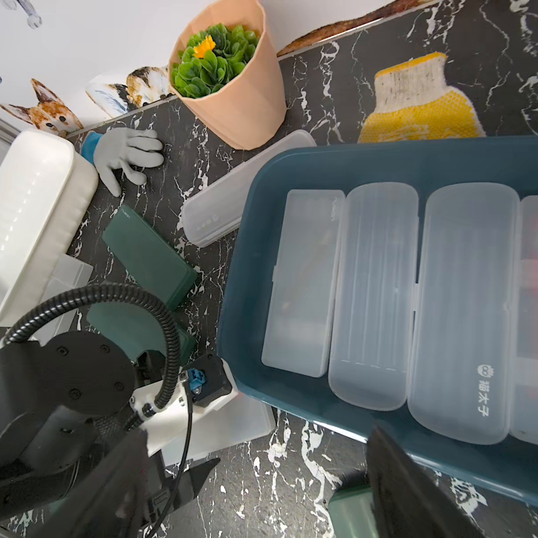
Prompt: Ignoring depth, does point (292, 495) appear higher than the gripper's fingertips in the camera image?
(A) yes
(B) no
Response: (B) no

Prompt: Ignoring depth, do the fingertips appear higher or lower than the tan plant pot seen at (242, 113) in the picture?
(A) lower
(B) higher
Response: (A) lower

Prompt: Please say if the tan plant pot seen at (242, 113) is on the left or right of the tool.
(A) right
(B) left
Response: (B) left

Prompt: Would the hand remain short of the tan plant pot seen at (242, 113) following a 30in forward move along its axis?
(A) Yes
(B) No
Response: (B) No

